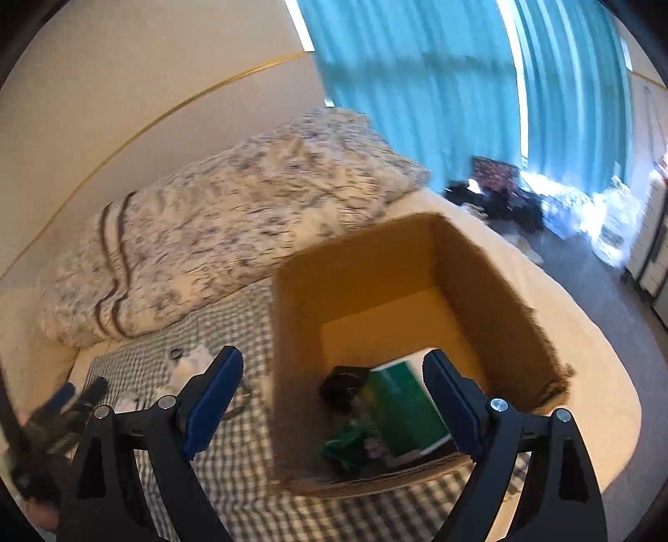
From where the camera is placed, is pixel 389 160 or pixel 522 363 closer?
pixel 522 363

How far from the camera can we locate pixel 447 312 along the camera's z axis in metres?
0.359

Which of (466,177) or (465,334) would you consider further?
(466,177)

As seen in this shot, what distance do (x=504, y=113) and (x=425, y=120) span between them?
28.77 inches

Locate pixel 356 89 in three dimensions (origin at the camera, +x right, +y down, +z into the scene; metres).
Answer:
(0.119, -1.008, 1.085)

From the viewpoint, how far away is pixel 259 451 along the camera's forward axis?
295mm

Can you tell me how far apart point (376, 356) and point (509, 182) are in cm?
174.5

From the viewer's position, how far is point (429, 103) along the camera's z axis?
46.91 inches

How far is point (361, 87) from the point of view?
3.550 ft

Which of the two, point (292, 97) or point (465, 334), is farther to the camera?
point (292, 97)

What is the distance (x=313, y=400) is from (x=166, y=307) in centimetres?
50.2

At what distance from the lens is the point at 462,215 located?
52.7cm

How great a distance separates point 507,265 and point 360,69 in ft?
4.126

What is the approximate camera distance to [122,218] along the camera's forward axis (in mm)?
717

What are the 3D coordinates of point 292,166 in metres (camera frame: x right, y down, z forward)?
(-0.110, -0.295, 0.623)

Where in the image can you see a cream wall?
[125, 84]

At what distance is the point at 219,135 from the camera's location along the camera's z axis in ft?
3.317

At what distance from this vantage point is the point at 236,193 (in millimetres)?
687
